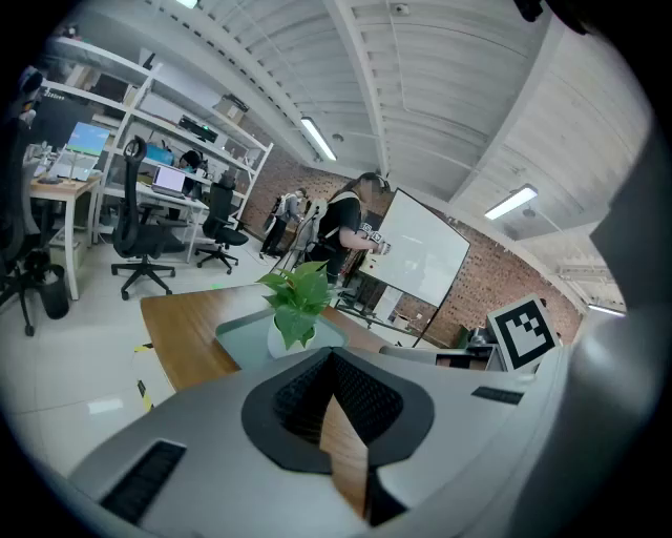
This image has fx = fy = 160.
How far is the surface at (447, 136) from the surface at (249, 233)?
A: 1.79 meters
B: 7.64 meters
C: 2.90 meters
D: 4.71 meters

D: 4.71 meters

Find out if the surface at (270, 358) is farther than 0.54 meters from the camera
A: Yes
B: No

B: No

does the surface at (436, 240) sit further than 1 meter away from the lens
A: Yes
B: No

A: Yes

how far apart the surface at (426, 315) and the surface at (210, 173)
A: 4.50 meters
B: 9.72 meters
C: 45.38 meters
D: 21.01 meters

A: 4.50 meters

